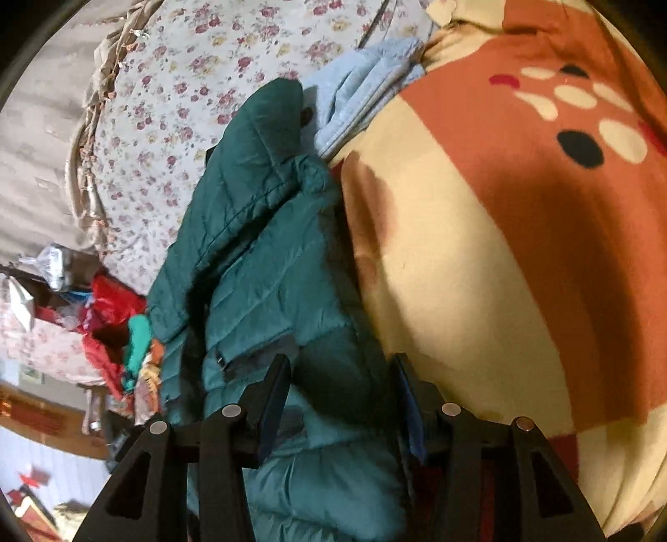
Who's closer to the camera, the spot at pixel 402,262 or the spot at pixel 369,436?
(A) the spot at pixel 369,436
(B) the spot at pixel 402,262
-> A
What is the Euclidean distance between the spot at pixel 229,371 and the spot at pixel 369,436?
(A) 0.142 meters
(B) 0.273 meters
-> A
How far does the camera sit from the spot at pixel 225,199?
(A) 0.218 meters
(B) 0.392 meters
(C) 0.708 meters
-> A
Which has the larger depth value, the spot at pixel 259,352 or the spot at pixel 229,371?
(A) the spot at pixel 259,352
(B) the spot at pixel 229,371
-> B
